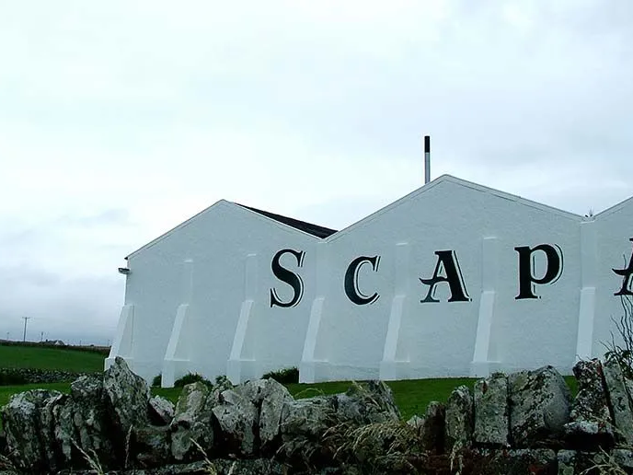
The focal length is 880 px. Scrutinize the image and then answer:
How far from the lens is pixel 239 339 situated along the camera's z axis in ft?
102

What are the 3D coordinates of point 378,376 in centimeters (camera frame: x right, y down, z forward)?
(196, 440, 2813)

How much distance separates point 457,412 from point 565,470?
1036 millimetres

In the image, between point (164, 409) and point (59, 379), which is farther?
point (59, 379)

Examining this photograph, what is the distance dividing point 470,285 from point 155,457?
19514 mm

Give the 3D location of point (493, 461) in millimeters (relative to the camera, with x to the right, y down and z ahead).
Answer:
(1495, 1897, 7554)

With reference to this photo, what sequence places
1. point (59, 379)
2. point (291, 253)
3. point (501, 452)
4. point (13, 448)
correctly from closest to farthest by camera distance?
point (501, 452), point (13, 448), point (291, 253), point (59, 379)

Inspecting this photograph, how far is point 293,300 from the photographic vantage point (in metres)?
31.1

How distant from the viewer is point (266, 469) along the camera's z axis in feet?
28.1

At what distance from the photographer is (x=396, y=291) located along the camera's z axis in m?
28.6

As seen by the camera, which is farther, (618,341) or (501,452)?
(618,341)

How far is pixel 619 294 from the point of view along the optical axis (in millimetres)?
25159

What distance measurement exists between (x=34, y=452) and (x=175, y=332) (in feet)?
78.3

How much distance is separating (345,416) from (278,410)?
703mm

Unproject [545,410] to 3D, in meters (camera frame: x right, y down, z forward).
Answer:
(1.96, 1.49, 7.71)

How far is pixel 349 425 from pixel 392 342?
19.3 metres

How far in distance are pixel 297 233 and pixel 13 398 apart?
71.9ft

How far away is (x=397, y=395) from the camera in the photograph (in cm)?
2091

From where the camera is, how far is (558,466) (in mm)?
7362

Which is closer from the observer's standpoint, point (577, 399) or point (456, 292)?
point (577, 399)

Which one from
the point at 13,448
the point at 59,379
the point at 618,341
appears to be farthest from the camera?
the point at 59,379

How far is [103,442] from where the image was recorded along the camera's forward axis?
9112 millimetres

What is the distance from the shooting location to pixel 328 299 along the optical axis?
98.7 ft
